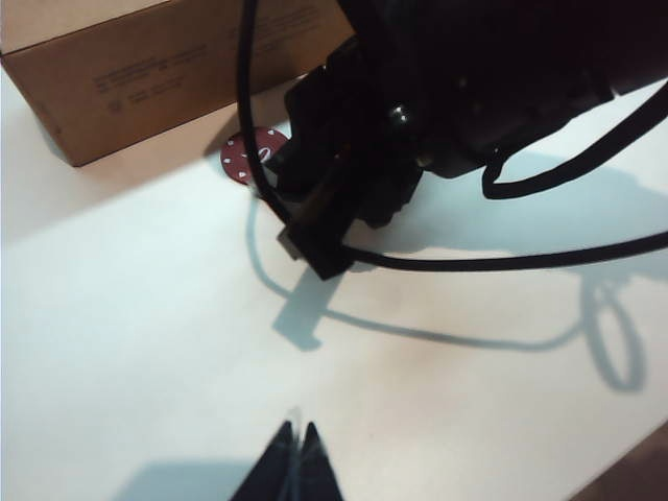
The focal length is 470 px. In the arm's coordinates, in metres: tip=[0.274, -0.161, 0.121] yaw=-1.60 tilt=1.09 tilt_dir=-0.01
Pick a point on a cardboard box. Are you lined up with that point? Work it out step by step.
Cardboard box: at (108, 84)
Going straight down, the gripper lands at: (322, 498)
Offset right in the image ≈ -0.103 m
Offset up in the image ≈ 0.164 m
Image right, in the arm's axes = (cos(yaw), sin(yaw)) = (cos(-1.60), sin(-1.60)) = (-0.029, -1.000)
Image up, in the arm's axes = (-sin(yaw), cos(yaw)) = (1.000, -0.029)
Move = offset right * image right + offset up * image up = -0.103 * (-0.029, -1.000) + 0.164 * (1.000, -0.029) = (0.167, 0.098) m
New position = tip + move = (0.274, -0.161) + (0.167, 0.098) = (0.441, -0.063) m
Length of the move = sqrt(0.167^2 + 0.098^2) = 0.194 m
Lined up (within 0.02 m)? 0.194 >= 0.02, so no
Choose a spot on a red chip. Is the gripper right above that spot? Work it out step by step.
Red chip: at (269, 140)
Going straight down, the gripper lands at: (322, 498)
Offset right in the image ≈ -0.035 m
Offset up in the image ≈ 0.170 m
Image right, in the arm's axes = (cos(yaw), sin(yaw)) = (cos(-1.60), sin(-1.60)) = (-0.029, -1.000)
Image up, in the arm's axes = (-sin(yaw), cos(yaw)) = (1.000, -0.029)
Move = offset right * image right + offset up * image up = -0.035 * (-0.029, -1.000) + 0.170 * (1.000, -0.029) = (0.171, 0.030) m
New position = tip + move = (0.274, -0.161) + (0.171, 0.030) = (0.445, -0.131) m
Length of the move = sqrt(0.171^2 + 0.030^2) = 0.174 m
Lined up (within 0.02 m)? 0.174 >= 0.02, so no
